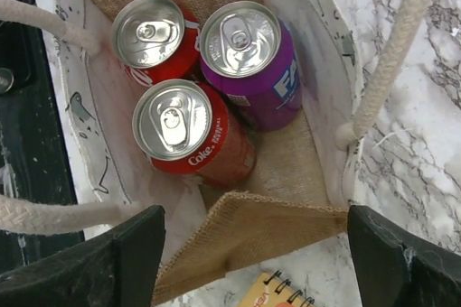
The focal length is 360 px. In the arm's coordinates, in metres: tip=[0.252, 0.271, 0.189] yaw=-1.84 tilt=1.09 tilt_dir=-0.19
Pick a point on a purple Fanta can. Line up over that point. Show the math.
Purple Fanta can: at (248, 53)
Spot straight below the gripper: (273, 219)
Error right in the image ≈ -0.017 m
Error up in the image ≈ 0.106 m
Image right, in the arm's axes = (cos(yaw), sin(yaw)) = (cos(-1.84), sin(-1.84)) = (-0.266, -0.964)
Image up, in the arm's axes = (-sin(yaw), cos(yaw)) = (0.964, -0.266)
Move = error right × image right + error up × image up = -0.017 × (-0.266, -0.964) + 0.106 × (0.964, -0.266) = (0.107, -0.012) m
Target = tip + move = (0.252, 0.271) + (0.107, -0.012) = (0.359, 0.259) m
Distance to move = √(0.107² + (-0.012)²) = 0.108 m
Lined up already (within 0.02 m)? 0.108 ≥ 0.02, so no
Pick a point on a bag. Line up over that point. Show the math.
Bag: at (290, 206)
Spot straight below the gripper: (273, 219)
Error right in the image ≈ 0.012 m
Error up in the image ≈ 0.004 m
Image right, in the arm's axes = (cos(yaw), sin(yaw)) = (cos(-1.84), sin(-1.84)) = (-0.266, -0.964)
Image up, in the arm's axes = (-sin(yaw), cos(yaw)) = (0.964, -0.266)
Move = error right × image right + error up × image up = 0.012 × (-0.266, -0.964) + 0.004 × (0.964, -0.266) = (0.001, -0.013) m
Target = tip + move = (0.252, 0.271) + (0.001, -0.013) = (0.253, 0.258) m
Distance to move = √(0.001² + (-0.013)²) = 0.013 m
Lined up already (within 0.02 m)? 0.013 < 0.02, so yes
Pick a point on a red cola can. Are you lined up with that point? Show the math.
Red cola can: at (155, 32)
Spot straight below the gripper: (273, 219)
Error right in the image ≈ -0.079 m
Error up in the image ≈ 0.125 m
Image right, in the arm's axes = (cos(yaw), sin(yaw)) = (cos(-1.84), sin(-1.84)) = (-0.266, -0.964)
Image up, in the arm's axes = (-sin(yaw), cos(yaw)) = (0.964, -0.266)
Move = error right × image right + error up × image up = -0.079 × (-0.266, -0.964) + 0.125 × (0.964, -0.266) = (0.142, 0.043) m
Target = tip + move = (0.252, 0.271) + (0.142, 0.043) = (0.394, 0.314) m
Distance to move = √(0.142² + 0.043²) = 0.148 m
Lined up (within 0.02 m)? 0.148 ≥ 0.02, so no
